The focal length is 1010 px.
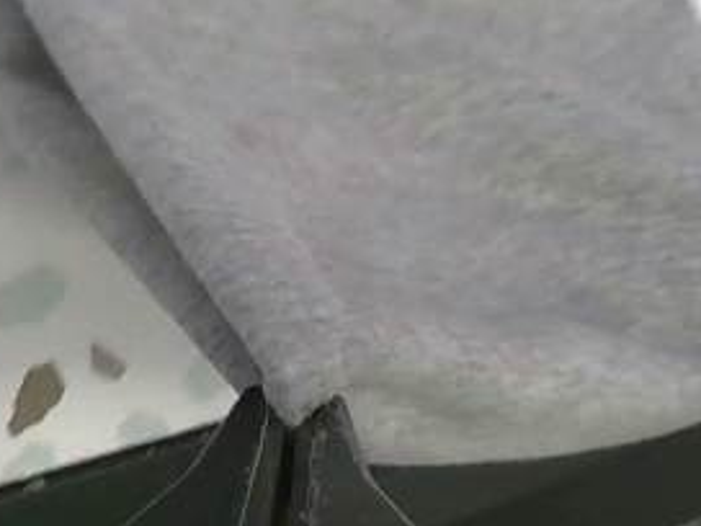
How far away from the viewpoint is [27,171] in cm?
23.6

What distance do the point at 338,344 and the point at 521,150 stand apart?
0.124 meters

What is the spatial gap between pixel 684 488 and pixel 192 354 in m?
0.243

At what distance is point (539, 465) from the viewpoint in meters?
0.365

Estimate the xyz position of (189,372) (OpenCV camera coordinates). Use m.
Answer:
(-0.044, 0.030, 0.278)

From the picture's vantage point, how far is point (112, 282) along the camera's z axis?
25.7 centimetres

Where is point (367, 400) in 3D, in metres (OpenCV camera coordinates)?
(0.003, 0.022, 0.159)

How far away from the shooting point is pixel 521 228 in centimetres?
23.7

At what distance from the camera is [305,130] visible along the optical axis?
241 millimetres

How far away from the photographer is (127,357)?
266 millimetres

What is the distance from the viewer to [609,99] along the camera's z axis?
0.275 m

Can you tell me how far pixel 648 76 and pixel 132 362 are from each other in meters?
0.164

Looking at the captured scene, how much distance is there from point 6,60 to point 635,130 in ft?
0.518

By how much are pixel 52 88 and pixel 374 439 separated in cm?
10.9

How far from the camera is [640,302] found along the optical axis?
0.226m

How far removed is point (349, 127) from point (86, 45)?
73 millimetres

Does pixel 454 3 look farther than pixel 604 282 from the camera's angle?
Yes

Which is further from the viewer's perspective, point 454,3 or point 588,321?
point 454,3

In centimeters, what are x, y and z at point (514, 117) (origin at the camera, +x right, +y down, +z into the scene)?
(4.3, -3.8, 26.2)

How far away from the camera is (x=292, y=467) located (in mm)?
113
